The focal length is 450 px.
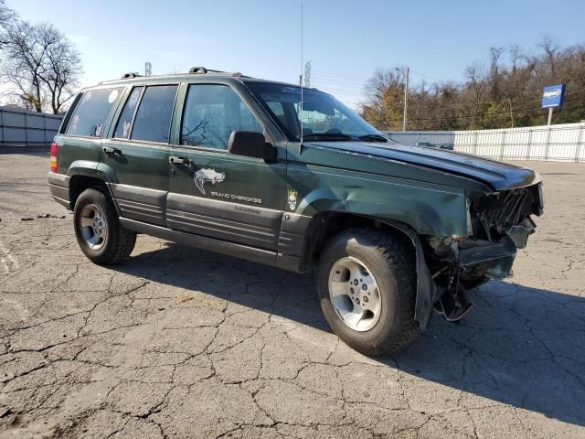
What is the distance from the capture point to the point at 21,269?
492cm

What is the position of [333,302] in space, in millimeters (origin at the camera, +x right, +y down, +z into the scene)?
(307, 623, 3389)

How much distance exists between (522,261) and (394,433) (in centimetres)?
413

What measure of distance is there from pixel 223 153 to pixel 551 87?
158 feet

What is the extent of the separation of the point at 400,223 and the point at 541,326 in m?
1.83

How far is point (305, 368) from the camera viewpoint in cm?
306

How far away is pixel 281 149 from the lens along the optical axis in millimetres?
3457

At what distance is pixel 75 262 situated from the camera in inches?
205

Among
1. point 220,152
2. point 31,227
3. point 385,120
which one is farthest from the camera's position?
point 385,120

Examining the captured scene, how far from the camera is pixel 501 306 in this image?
4.24 meters

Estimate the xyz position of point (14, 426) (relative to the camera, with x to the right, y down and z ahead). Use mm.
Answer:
(-1469, 1093, 2373)

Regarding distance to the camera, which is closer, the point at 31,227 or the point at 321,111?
the point at 321,111

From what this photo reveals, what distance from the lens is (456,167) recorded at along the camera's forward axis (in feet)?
9.93

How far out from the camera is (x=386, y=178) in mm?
3021

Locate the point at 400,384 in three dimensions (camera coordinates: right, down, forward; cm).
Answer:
(70, 107, 291)

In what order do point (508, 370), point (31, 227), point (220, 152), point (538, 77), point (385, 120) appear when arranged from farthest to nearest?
point (385, 120) → point (538, 77) → point (31, 227) → point (220, 152) → point (508, 370)

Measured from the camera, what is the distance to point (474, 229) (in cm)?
309

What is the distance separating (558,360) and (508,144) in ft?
131

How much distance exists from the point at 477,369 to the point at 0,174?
49.5ft

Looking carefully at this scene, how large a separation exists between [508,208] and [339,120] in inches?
66.9

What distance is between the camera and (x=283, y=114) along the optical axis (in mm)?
3742

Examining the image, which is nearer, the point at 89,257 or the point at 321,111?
the point at 321,111

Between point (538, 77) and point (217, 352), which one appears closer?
point (217, 352)
